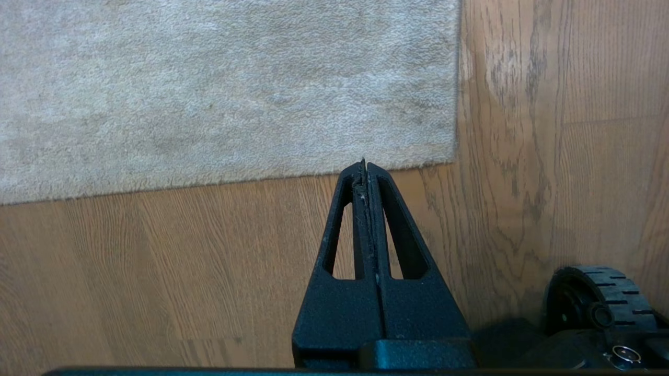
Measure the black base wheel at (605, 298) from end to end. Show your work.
Real size ≈ 13.5 cm
Opposite edges: (544, 301), (644, 297)
Size in pixels = √((644 − 544)² + (301 − 297)²) = 100 px
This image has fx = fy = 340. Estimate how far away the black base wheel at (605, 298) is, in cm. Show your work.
Depth = focal length × real size / size in pixels = 340 × 13.5 / 100 = 45.9 cm
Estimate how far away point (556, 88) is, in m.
0.459
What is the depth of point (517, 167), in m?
0.494
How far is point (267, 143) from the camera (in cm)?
48.9
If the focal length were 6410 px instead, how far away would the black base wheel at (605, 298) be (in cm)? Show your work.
Depth = focal length × real size / size in pixels = 6410 × 13.5 / 100 = 865.4 cm
